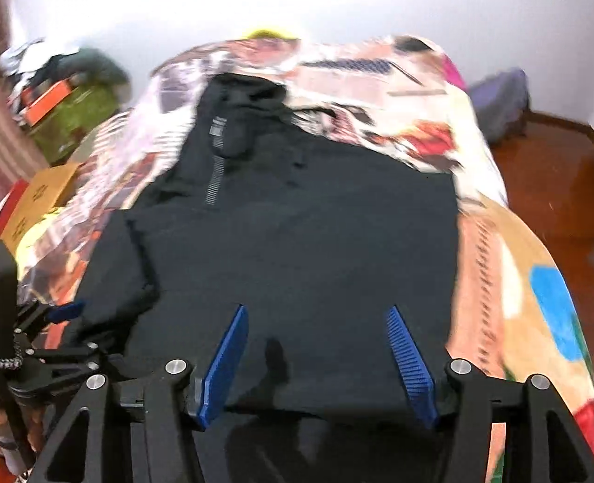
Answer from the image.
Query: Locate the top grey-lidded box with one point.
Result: can't see any top grey-lidded box
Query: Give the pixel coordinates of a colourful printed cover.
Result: (510,257)
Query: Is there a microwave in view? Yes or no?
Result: no
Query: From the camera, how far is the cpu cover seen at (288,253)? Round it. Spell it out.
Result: no cpu cover in view
